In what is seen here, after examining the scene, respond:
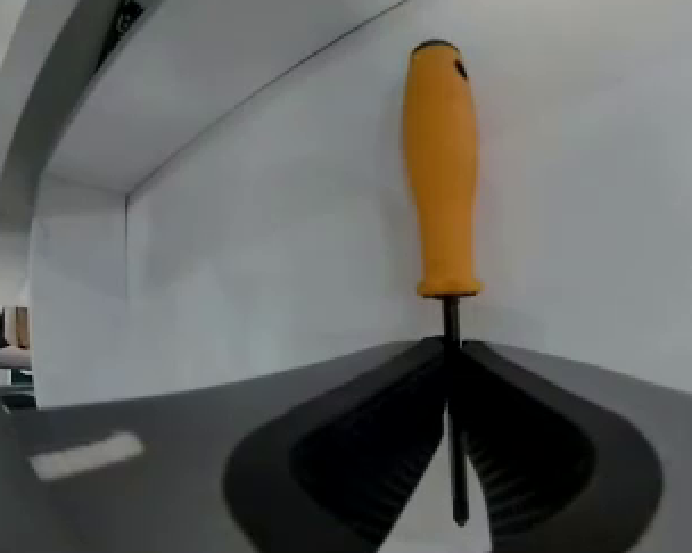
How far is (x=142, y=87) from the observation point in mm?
183

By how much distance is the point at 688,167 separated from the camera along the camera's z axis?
74 millimetres

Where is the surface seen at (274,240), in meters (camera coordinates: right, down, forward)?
(-0.038, -0.018, 0.188)

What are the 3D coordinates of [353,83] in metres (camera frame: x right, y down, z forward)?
(0.000, -0.097, 0.159)

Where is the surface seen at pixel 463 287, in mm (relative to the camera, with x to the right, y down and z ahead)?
(38, 5, 110)

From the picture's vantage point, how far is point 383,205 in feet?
0.487

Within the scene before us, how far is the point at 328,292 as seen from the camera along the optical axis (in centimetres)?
16.6

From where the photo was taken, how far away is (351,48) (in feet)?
0.528

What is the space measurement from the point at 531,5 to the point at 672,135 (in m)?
0.085

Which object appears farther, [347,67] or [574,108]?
[347,67]

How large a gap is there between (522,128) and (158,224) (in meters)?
0.265

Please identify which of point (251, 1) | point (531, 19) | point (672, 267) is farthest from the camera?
point (251, 1)

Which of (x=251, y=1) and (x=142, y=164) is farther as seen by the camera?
(x=142, y=164)

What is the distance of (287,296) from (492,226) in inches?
4.22

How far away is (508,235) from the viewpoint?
0.116 metres

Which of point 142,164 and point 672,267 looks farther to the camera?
point 142,164

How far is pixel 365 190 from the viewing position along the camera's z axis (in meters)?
0.154

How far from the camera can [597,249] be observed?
97mm

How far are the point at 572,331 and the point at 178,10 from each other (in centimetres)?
21.8

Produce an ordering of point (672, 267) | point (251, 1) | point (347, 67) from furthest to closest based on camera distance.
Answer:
point (347, 67)
point (251, 1)
point (672, 267)

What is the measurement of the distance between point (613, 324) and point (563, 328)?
0.017 meters

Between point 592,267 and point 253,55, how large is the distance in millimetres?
201

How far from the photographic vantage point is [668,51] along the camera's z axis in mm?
71
